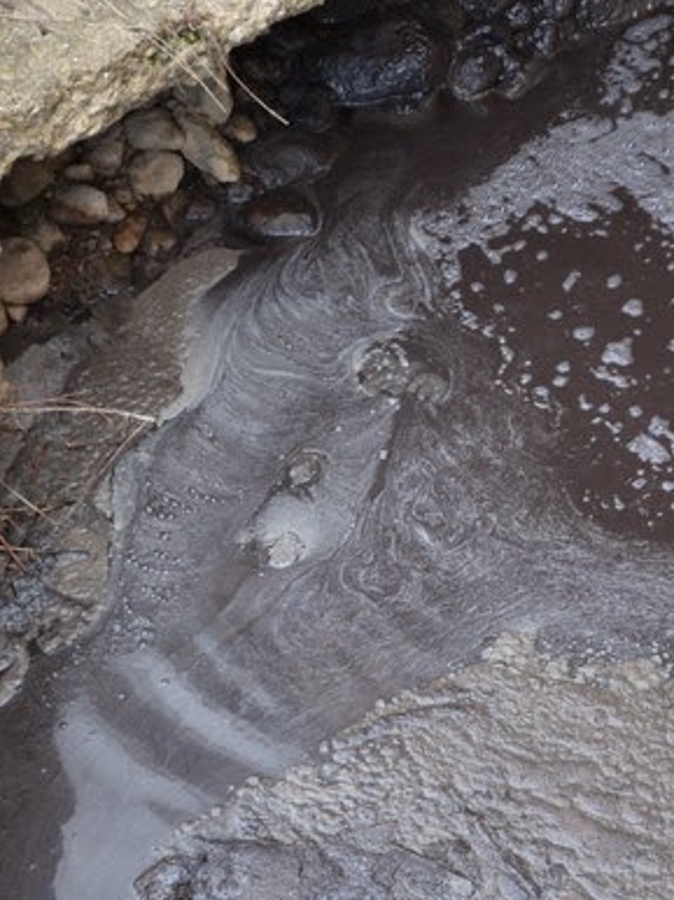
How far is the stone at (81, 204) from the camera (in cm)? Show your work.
Opposite edges: (50, 210), (124, 210)
Real size ≈ 16.8 cm
Apparent size = 124 − 50 = 74 px
Focal length ≈ 1630 px
Depth = focal length × real size / apparent size = 1630 × 16.8 / 74 = 370.1 cm
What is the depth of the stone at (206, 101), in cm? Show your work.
Opposite edges: (171, 97), (233, 98)
Real size ≈ 14.3 cm
Apparent size = √((233 − 171)² + (98 − 97)²) = 62 px
Depth = focal length × real size / apparent size = 1630 × 14.3 / 62 = 376.0 cm
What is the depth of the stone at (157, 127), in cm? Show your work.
Opposite edges: (124, 130), (182, 130)
Real size ≈ 13.5 cm
Apparent size = 182 − 124 = 58 px
Depth = focal length × real size / apparent size = 1630 × 13.5 / 58 = 379.4 cm
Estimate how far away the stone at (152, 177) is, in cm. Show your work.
Opposite edges: (126, 172), (185, 172)
Real size ≈ 13.8 cm
Apparent size = 185 − 126 = 59 px
Depth = focal length × real size / apparent size = 1630 × 13.8 / 59 = 381.3 cm
